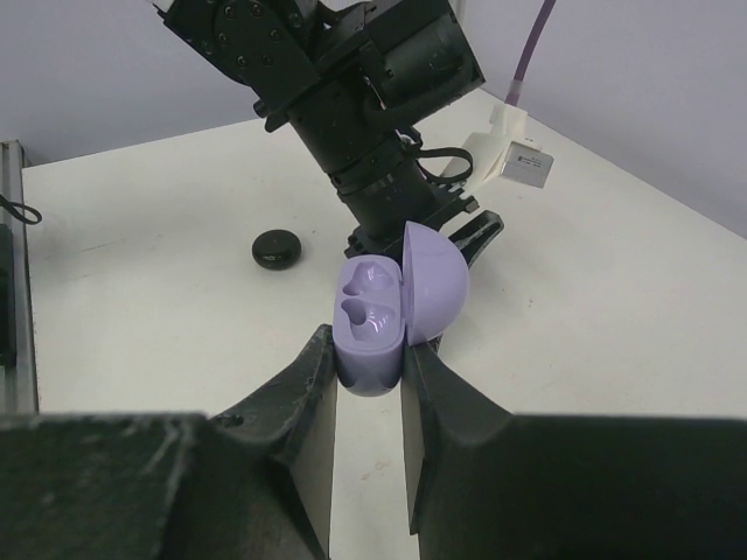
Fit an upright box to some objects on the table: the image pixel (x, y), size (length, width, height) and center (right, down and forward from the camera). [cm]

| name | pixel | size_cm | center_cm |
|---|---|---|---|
| black round puck | [274, 250] | [4.6, 3.9, 2.0] | [-9.7, -2.7, 45.7] |

